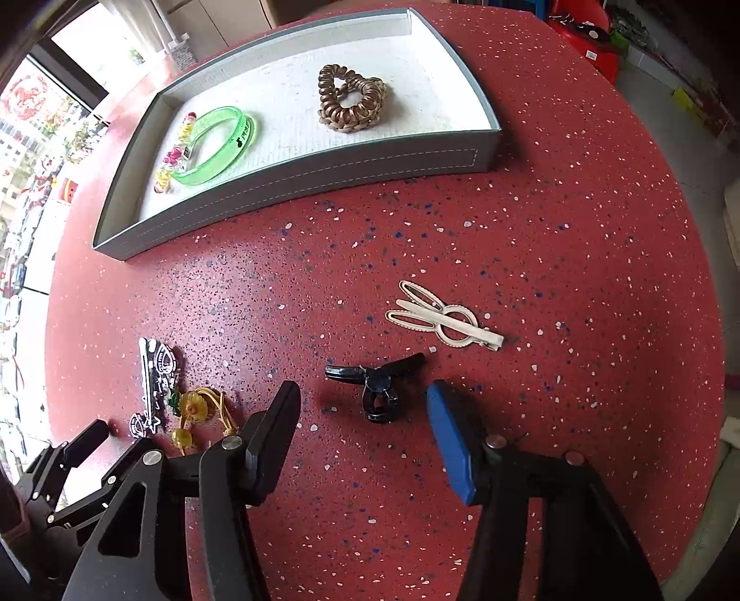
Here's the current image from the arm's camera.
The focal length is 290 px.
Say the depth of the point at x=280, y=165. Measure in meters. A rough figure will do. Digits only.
0.12
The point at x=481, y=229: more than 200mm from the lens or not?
No
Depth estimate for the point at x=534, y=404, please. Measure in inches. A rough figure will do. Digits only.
4
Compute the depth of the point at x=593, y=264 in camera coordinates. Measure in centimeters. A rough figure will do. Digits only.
12
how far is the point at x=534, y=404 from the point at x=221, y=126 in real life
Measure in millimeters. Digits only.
285
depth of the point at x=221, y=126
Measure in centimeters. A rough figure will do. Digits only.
17
